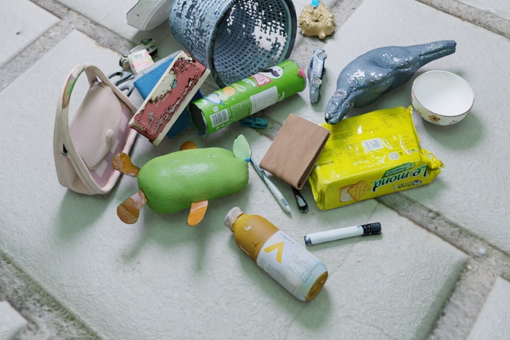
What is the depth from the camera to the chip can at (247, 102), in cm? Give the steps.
Edge pixels: (192, 122), (303, 71)
Real span across the view: about 23.1 cm
Span in the image = sqrt((303 - 192)^2 + (122 - 71)^2) = 122 px
Focal length: about 630 px
Distance = focal length * real span / span in the image = 630 * 23.1 / 122 = 119.3 cm
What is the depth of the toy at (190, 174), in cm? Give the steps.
Edge pixels: (114, 168), (251, 153)
Real span across the view: about 24.0 cm
Span in the image = sqrt((251 - 114)^2 + (168 - 153)^2) = 138 px
Distance = focal length * real span / span in the image = 630 * 24.0 / 138 = 109.6 cm
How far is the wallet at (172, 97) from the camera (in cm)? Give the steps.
Edge pixels: (183, 52), (150, 141)
Real span across the view: about 18.4 cm
Span in the image = sqrt((183 - 150)^2 + (141 - 52)^2) = 95 px
Distance = focal length * real span / span in the image = 630 * 18.4 / 95 = 122.0 cm
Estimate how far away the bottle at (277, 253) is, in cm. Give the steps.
Edge pixels: (228, 211), (321, 289)
Real span across the view: about 19.5 cm
Span in the image = sqrt((321 - 228)^2 + (289 - 211)^2) = 121 px
Distance = focal length * real span / span in the image = 630 * 19.5 / 121 = 101.5 cm
